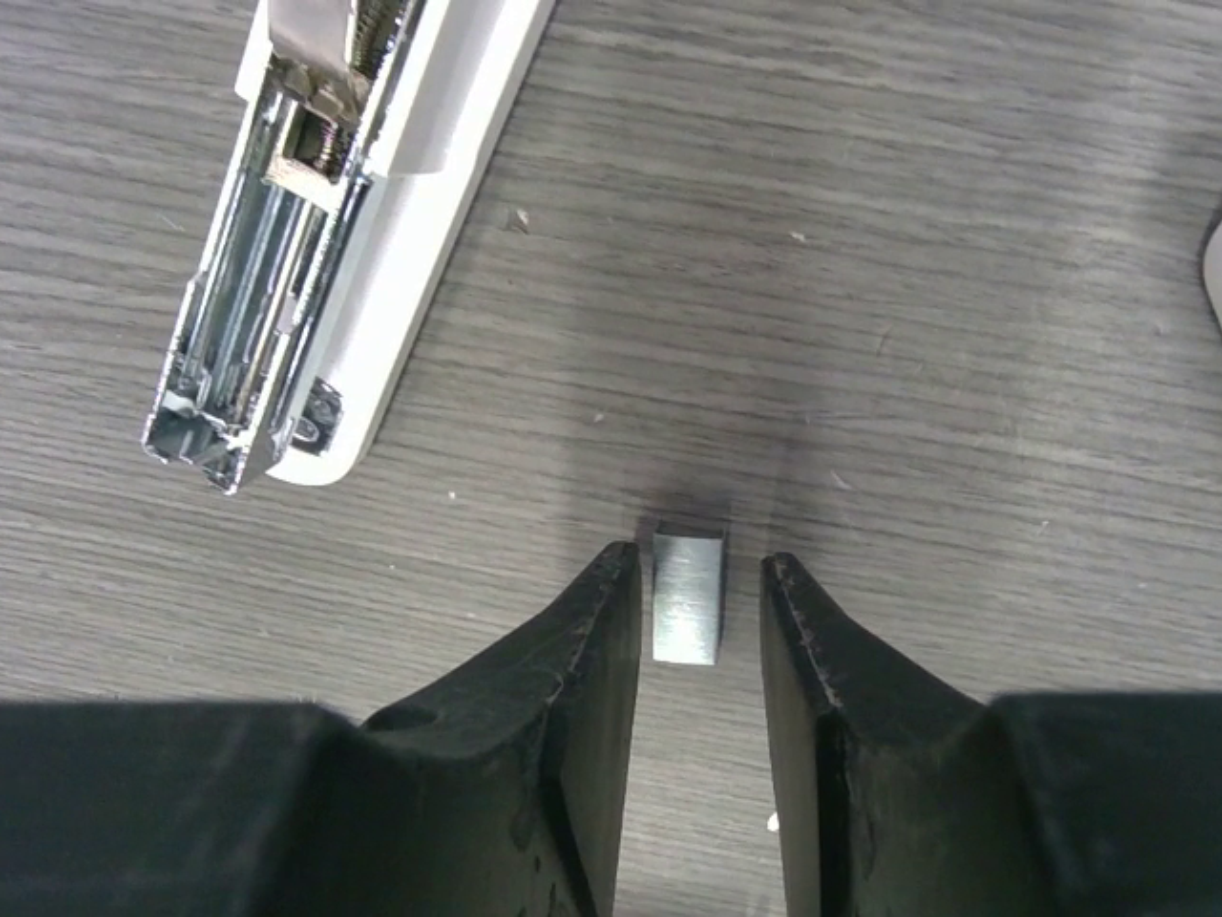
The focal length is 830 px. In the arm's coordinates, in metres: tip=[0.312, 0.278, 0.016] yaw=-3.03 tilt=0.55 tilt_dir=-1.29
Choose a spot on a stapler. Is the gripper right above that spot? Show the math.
Stapler: at (377, 81)
Going straight down, the gripper lands at: (697, 566)
Error right in the image ≈ -0.034 m
Error up in the image ≈ 0.078 m
Image right, in the arm's axes = (cos(yaw), sin(yaw)) = (cos(-3.03), sin(-3.03)) = (-0.994, -0.111)
Image up, in the arm's axes = (-sin(yaw), cos(yaw)) = (0.111, -0.994)
Move = error right × image right + error up × image up = -0.034 × (-0.994, -0.111) + 0.078 × (0.111, -0.994) = (0.042, -0.074) m
Goal = tip + move = (0.312, 0.278) + (0.042, -0.074) = (0.354, 0.204) m
Distance to move = √(0.042² + (-0.074)²) = 0.085 m
Lined up (within 0.02 m)? 0.085 ≥ 0.02, so no
